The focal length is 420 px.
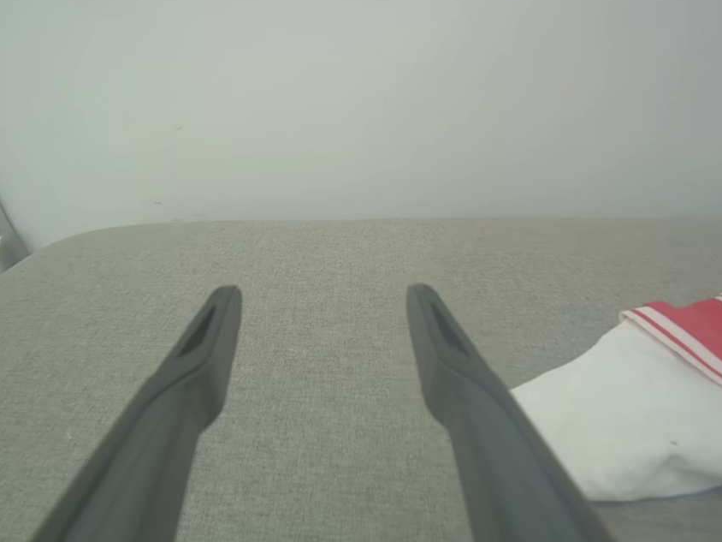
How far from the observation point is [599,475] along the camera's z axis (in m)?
0.170

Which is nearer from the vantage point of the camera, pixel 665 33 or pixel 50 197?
pixel 665 33

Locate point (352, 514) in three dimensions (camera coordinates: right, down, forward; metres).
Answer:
(-0.004, 0.101, 0.173)

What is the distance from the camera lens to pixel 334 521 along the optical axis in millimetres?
171

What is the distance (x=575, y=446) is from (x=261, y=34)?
1.733 feet

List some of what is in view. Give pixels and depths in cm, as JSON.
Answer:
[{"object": "pale wall", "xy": [341, 93], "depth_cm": 53.1}, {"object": "white sleeve", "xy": [648, 427], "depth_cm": 17.5}]

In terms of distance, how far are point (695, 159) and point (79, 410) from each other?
0.716 m

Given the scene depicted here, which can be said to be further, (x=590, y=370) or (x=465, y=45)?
(x=465, y=45)

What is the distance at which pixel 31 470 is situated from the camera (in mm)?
189

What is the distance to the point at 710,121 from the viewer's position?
0.527 m

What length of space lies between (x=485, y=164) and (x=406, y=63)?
0.551 ft

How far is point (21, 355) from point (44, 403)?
0.190 ft

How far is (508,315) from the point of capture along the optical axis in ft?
0.897

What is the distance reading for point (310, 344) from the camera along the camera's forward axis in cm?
25.6

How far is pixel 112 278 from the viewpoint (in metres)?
0.334

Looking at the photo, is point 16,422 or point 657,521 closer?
point 657,521

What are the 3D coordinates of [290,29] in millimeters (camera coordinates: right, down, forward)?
(-86, -292, 495)

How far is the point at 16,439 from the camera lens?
20.4 cm
